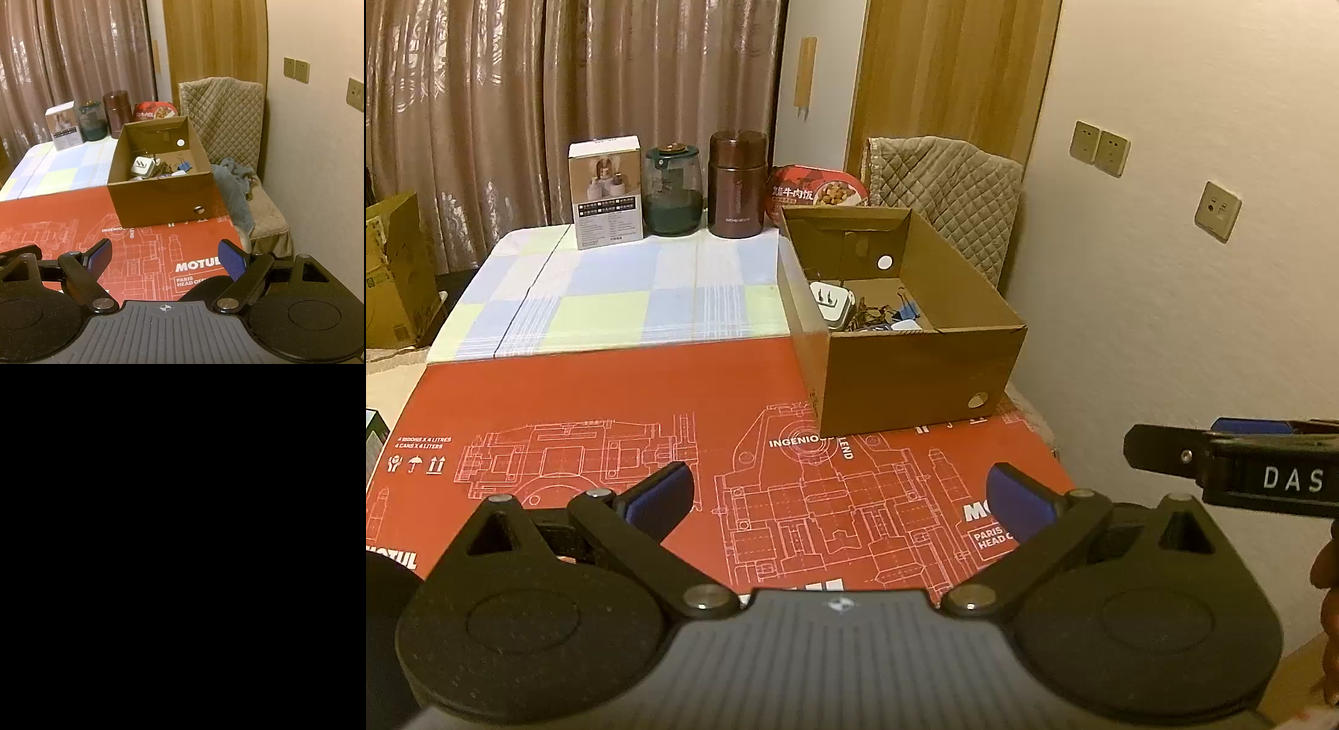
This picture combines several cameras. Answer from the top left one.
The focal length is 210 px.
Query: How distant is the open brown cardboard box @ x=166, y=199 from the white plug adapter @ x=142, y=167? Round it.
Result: 21 cm.
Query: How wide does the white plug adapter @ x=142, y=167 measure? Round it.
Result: 6 cm.
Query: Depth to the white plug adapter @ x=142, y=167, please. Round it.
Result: 61 cm.
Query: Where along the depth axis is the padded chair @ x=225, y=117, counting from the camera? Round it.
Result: 92 cm.
